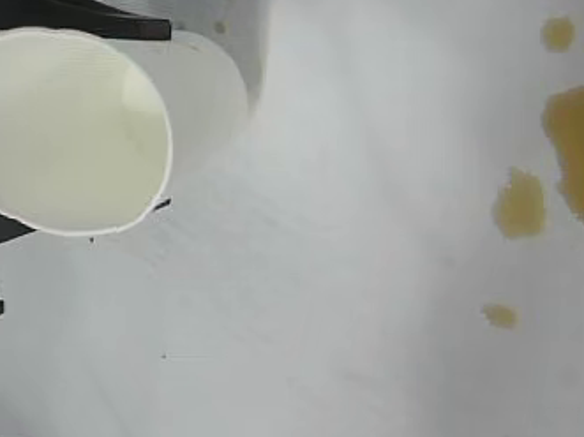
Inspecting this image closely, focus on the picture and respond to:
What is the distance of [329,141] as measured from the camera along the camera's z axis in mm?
311

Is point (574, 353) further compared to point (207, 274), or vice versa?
point (207, 274)

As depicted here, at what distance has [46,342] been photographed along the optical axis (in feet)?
1.447

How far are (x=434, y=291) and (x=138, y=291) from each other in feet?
0.489

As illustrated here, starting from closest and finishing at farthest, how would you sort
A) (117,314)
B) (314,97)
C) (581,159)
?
(581,159) → (314,97) → (117,314)

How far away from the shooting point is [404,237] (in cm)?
29.8

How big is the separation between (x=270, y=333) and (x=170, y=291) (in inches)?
2.18

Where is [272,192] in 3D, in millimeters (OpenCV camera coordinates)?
(-7, -9, 332)

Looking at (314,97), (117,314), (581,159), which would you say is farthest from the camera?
(117,314)

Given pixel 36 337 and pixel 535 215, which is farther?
pixel 36 337

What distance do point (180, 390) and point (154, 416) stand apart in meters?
0.024

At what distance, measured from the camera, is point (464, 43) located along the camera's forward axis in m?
0.270

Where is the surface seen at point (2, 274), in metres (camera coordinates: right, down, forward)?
(-0.145, 0.028, 0.455)

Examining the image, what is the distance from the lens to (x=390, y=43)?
0.287 m

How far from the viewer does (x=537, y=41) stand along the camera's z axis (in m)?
0.255

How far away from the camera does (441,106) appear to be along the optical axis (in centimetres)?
27.9

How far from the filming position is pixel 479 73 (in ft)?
0.881

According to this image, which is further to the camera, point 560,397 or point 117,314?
point 117,314

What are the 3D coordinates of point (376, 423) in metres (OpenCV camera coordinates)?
(0.030, 0.072, 0.320)

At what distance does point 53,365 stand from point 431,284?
0.728 feet

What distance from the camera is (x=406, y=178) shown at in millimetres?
293

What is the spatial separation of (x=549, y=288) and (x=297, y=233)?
3.81 inches

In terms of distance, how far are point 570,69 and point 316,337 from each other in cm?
13.6
